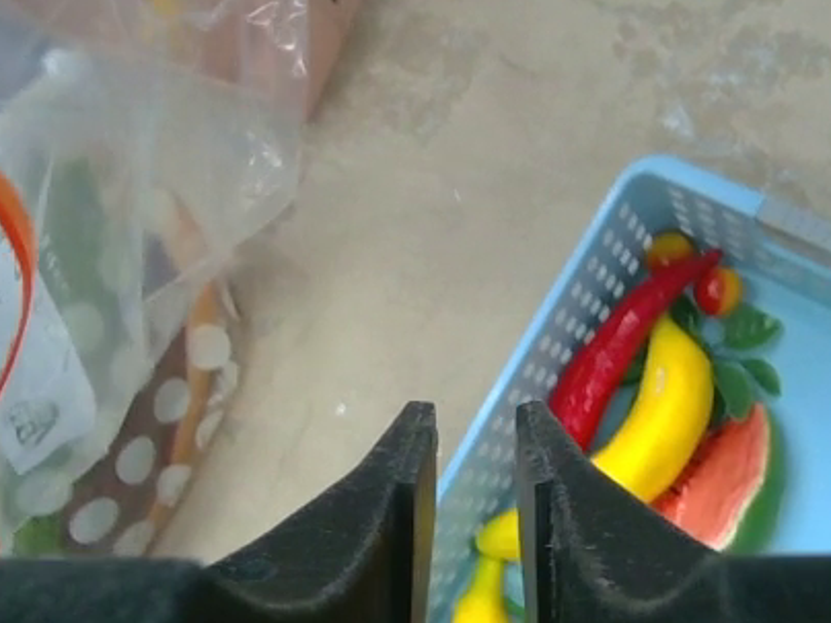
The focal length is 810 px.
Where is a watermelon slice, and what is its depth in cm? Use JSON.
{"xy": [725, 498], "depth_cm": 37.8}
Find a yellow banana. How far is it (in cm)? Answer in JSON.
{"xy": [657, 441], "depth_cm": 38.3}
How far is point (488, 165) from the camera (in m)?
0.502
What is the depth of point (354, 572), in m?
0.074
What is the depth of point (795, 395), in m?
0.406
